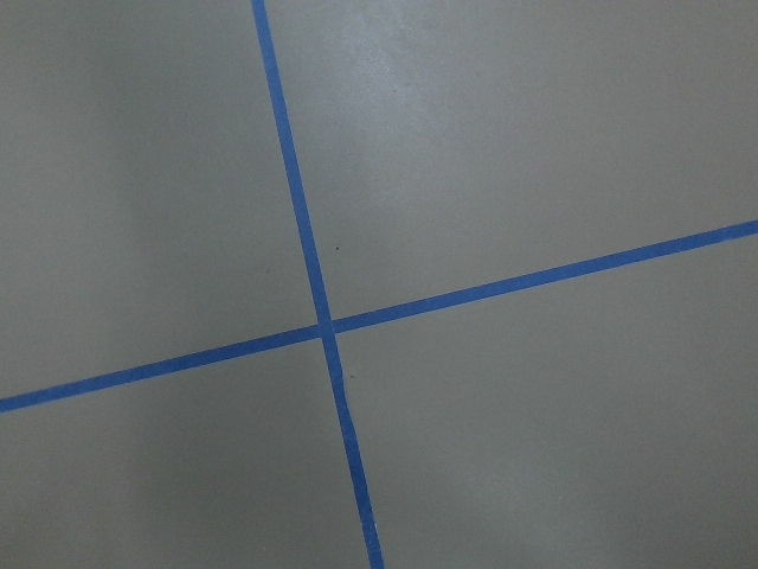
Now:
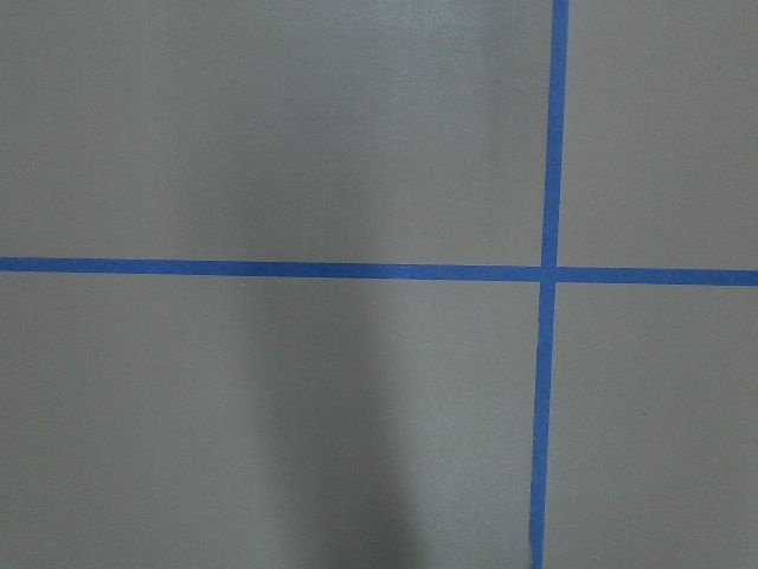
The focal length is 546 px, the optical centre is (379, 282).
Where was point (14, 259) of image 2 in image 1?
[382, 311]
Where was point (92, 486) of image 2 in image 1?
[503, 512]
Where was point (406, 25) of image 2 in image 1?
[672, 38]
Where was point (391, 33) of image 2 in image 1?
[662, 47]
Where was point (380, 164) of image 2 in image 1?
[685, 149]
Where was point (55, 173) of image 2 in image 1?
[404, 226]
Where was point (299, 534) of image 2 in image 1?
[711, 501]
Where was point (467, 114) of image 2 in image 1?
[741, 94]
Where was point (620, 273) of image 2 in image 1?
out of view
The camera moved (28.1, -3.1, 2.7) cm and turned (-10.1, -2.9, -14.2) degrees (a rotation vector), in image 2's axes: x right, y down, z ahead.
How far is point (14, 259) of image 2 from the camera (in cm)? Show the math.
Same point in image 1: (382, 311)
Lens distortion: small
Without the rotation = (382, 311) rotated by (10.1, 2.9, 14.2) degrees = (414, 219)
Parallax in x = 414 - 14 = 400 px
Pixels from centre = 414 - 379 = 35 px
Depth = (focal length * move right - pixels from centre * move ahead) / parallax = (546 * 28.1 - 35 * 2.7) / 400 = (15342.6 - 94.5) / 400 = 15248.1 / 400 = 38.1 cm
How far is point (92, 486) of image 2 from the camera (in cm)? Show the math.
Same point in image 1: (503, 512)
Lens distortion: small
Without the rotation = (503, 512) rotated by (10.1, 2.9, 14.2) degrees = (478, 433)
Parallax in x = 478 - 92 = 386 px
Pixels from centre = 478 - 379 = 99 px
Depth = (focal length * move right - pixels from centre * move ahead) / parallax = (546 * 28.1 - 99 * 2.7) / 386 = (15342.6 - 267.3) / 386 = 15075.3 / 386 = 39.1 cm
